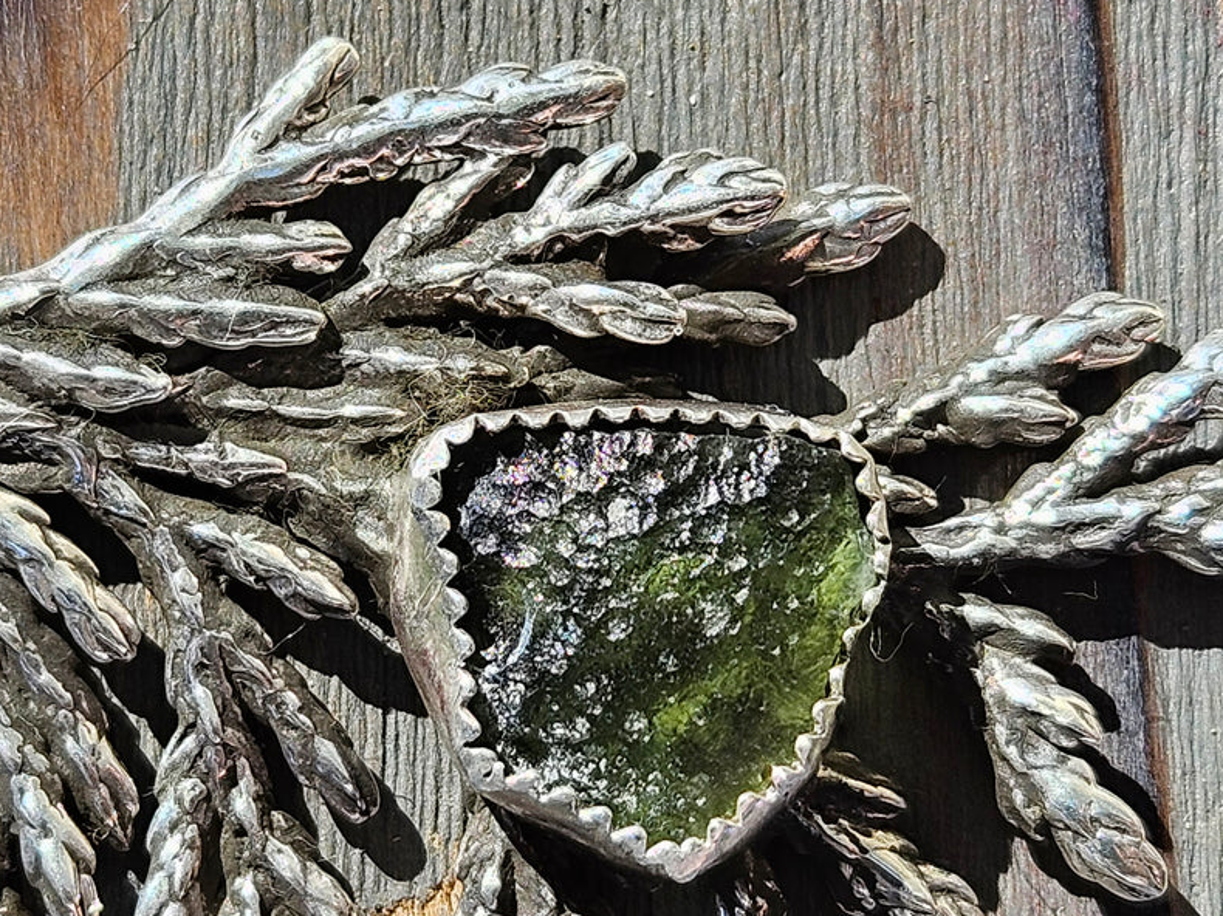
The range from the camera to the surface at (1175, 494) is 0.07m.
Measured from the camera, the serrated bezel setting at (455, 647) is 0.07m away.
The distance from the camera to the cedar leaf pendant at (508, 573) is 0.07m.
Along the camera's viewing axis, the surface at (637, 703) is 0.07m out.
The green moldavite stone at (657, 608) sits 0.07m from the camera.
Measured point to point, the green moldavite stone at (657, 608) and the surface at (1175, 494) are 0.02m apart.
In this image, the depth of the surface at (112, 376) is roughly 0.07m.
